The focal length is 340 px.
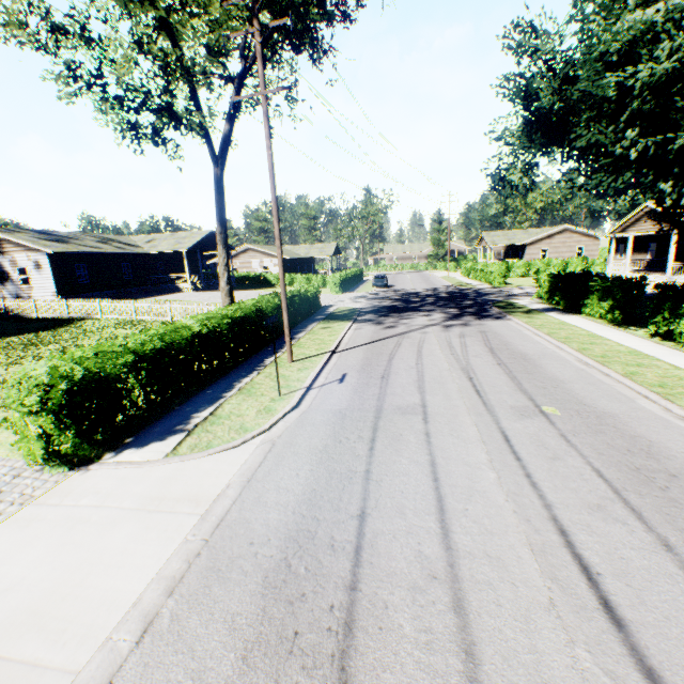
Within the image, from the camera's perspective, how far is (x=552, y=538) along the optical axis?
454 centimetres

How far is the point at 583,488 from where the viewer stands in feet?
17.7

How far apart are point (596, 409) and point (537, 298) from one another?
2040 cm

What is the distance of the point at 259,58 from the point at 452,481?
12.9 metres

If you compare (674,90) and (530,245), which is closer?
(674,90)

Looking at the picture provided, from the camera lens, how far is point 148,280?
1438 inches

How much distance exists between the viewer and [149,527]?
5.13 metres

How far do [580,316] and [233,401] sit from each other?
17853 mm

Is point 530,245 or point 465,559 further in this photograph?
point 530,245

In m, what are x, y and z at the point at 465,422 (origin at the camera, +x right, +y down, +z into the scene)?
(2.80, 1.83, 7.76)

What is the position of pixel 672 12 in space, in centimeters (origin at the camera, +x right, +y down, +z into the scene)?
(749, -747, 775)

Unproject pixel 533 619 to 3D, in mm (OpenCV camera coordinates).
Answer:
(2001, 2892, 3566)

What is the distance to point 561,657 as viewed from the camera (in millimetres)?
3221

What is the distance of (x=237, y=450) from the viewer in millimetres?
7156

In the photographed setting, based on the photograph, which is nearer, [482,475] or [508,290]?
[482,475]

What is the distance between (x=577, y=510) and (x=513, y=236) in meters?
58.8

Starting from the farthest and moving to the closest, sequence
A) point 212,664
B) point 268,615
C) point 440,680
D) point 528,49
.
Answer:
point 528,49 → point 268,615 → point 212,664 → point 440,680

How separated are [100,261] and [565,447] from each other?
3677cm

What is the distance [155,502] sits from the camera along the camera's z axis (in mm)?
5656

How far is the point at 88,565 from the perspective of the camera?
4.51 m

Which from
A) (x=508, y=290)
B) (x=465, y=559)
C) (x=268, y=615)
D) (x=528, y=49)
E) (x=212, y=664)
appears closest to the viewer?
(x=212, y=664)

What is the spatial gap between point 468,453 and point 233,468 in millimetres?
4501

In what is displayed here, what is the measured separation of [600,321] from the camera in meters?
17.1
